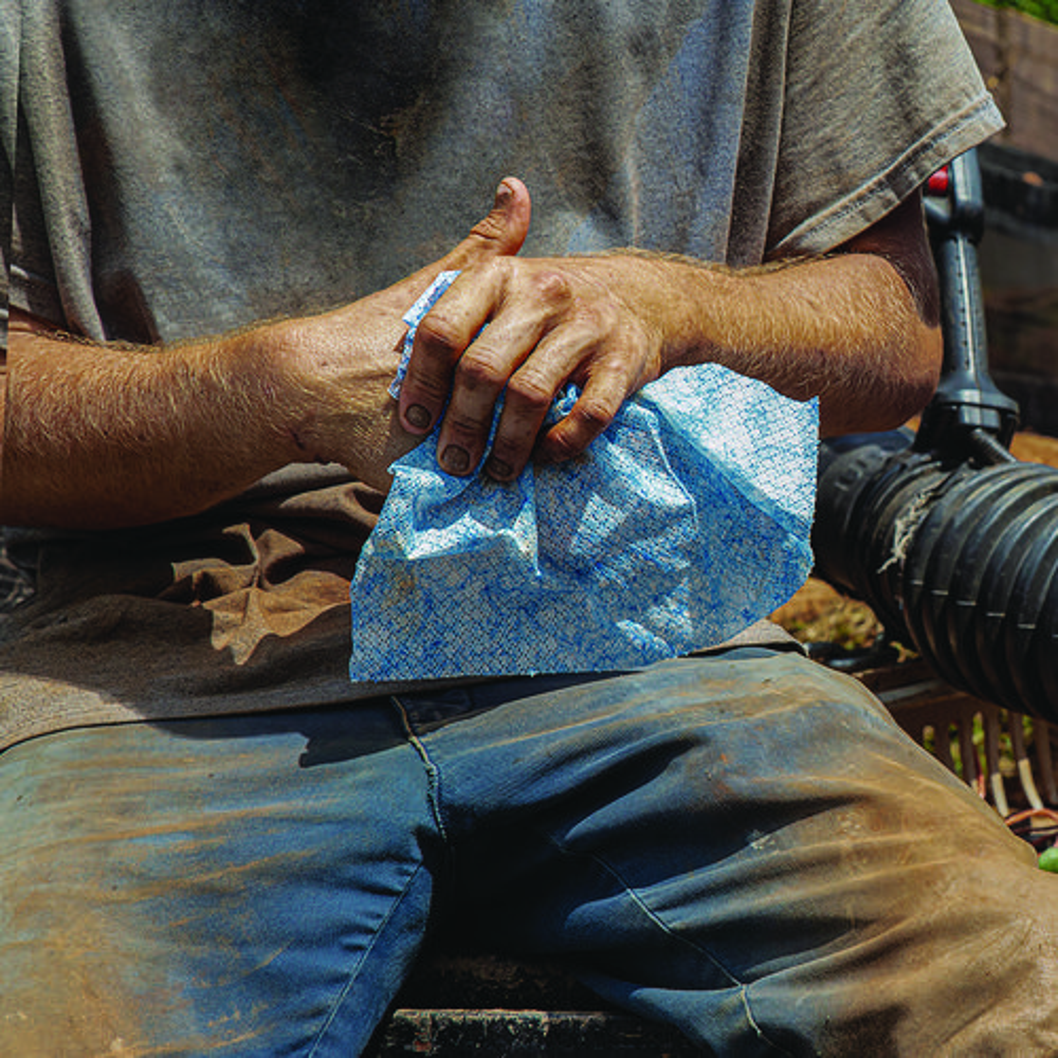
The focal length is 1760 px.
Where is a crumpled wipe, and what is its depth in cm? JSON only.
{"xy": [595, 540], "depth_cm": 96.7}
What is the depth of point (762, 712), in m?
0.969
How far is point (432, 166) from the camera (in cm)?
119.2
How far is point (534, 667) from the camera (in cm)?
99.0
